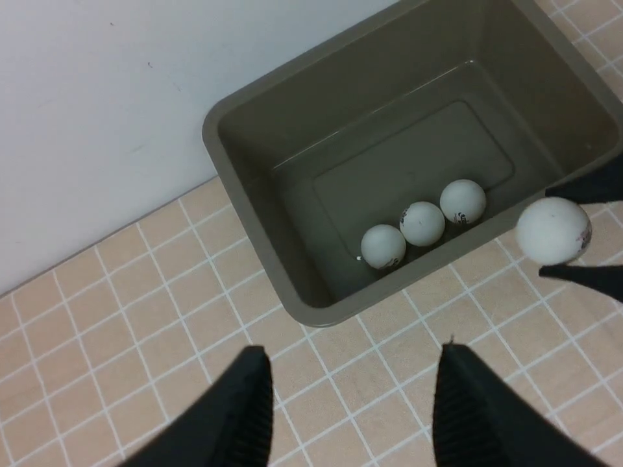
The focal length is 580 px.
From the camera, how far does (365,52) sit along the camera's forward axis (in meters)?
0.522

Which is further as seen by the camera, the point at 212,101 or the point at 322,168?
the point at 322,168

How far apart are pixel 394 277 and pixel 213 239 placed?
0.704 ft

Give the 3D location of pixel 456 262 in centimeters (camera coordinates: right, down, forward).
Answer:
(13.0, 2.6, 51.8)

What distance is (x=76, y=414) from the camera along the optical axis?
539 millimetres

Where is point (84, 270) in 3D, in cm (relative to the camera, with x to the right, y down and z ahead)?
(-22.4, 3.7, 59.2)

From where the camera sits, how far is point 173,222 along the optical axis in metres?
0.591

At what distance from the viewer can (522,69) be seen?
1.709ft

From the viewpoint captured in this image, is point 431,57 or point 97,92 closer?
point 97,92

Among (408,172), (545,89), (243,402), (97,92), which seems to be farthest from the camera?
(408,172)

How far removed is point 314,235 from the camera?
0.551 meters

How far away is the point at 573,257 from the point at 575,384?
187mm

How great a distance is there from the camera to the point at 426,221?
1.632 feet

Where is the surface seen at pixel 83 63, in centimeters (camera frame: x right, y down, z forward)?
(-16.0, -11.9, 42.3)

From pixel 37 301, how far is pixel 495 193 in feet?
1.486

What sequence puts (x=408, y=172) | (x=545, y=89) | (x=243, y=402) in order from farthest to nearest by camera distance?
1. (x=408, y=172)
2. (x=545, y=89)
3. (x=243, y=402)

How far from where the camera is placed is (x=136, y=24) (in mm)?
417

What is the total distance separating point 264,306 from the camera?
53.9 cm

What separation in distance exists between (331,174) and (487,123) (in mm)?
157

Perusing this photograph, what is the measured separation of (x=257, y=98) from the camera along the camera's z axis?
51.0 centimetres

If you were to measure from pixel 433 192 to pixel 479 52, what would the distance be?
0.151 m

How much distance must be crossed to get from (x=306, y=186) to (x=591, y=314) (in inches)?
10.99

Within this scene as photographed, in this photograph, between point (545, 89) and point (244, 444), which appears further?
point (545, 89)
